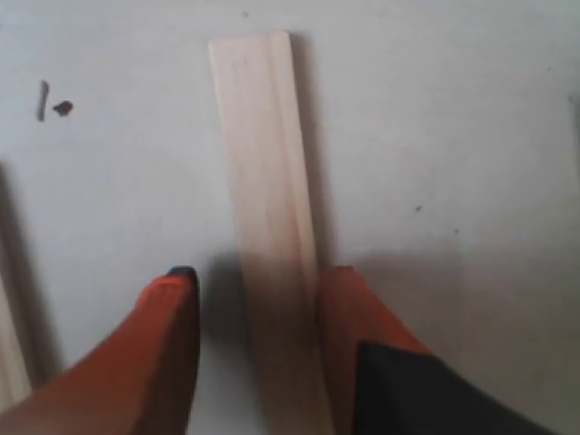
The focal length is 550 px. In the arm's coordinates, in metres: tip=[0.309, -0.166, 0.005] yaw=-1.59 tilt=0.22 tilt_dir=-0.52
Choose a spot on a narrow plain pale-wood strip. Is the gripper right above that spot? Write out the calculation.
Narrow plain pale-wood strip: pixel (261, 173)
Spot straight below the gripper: (262, 300)
Offset right in the picture ≈ 0.000 m
Offset up in the picture ≈ 0.027 m
Picture right, in the arm's axes = (cos(yaw), sin(yaw)) = (cos(-1.59), sin(-1.59)) = (-0.019, -1.000)
Picture up, in the arm's axes = (-sin(yaw), cos(yaw)) = (1.000, -0.019)
Move = offset right · picture right + offset up · picture up = 0.000 · (-0.019, -1.000) + 0.027 · (1.000, -0.019) = (0.027, -0.001) m
New position = tip + move = (0.309, -0.166) + (0.027, -0.001) = (0.336, -0.167) m
Length of the move = √(0.027² + (-0.001)²) = 0.027 m
Lined up (within 0.02 m)? 0.027 ≥ 0.02, so no
